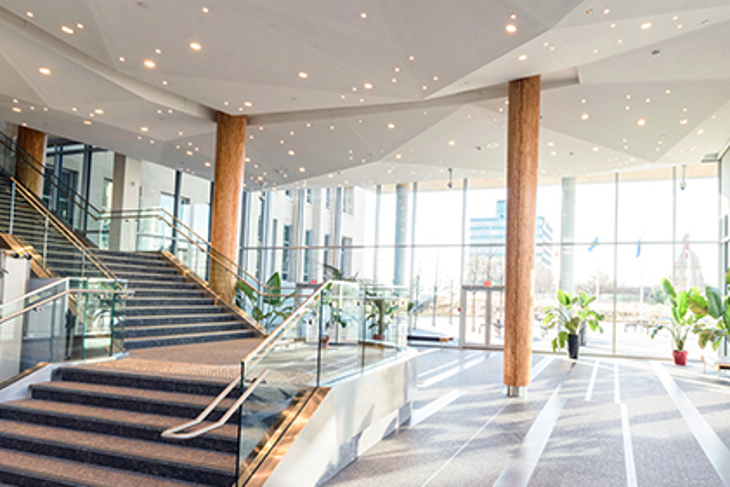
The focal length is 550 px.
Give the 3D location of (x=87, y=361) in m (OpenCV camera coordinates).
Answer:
(-3.10, 1.32, 6.36)

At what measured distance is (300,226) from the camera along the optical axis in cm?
2033

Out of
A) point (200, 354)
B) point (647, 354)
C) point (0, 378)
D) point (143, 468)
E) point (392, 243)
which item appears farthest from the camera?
point (392, 243)

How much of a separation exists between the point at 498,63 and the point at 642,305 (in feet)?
32.9

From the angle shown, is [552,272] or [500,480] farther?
[552,272]

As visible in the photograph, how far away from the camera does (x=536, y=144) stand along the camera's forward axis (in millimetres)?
8502

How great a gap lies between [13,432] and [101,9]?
5143 mm

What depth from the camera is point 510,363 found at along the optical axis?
8.30 m

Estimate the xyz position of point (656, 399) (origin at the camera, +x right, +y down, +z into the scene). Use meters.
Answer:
(4.65, 2.49, 8.56)

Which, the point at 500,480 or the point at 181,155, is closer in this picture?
the point at 500,480

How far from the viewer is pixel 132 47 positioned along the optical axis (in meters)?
8.47

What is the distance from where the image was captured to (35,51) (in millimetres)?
9297

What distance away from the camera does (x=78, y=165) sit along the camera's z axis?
59.7ft

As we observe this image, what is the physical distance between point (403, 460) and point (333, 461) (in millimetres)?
810

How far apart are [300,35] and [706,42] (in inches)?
213

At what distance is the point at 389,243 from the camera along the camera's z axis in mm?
18232

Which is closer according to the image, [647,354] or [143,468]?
[143,468]

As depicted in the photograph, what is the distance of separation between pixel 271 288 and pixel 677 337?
393 inches

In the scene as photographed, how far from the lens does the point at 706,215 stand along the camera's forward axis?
47.3 ft

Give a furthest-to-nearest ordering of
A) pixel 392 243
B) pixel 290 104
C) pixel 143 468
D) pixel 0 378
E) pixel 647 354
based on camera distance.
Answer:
pixel 392 243, pixel 647 354, pixel 290 104, pixel 0 378, pixel 143 468

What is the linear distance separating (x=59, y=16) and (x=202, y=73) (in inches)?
89.1

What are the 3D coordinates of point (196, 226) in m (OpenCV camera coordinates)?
(-5.88, -0.60, 19.77)

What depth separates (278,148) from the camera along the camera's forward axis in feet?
44.7
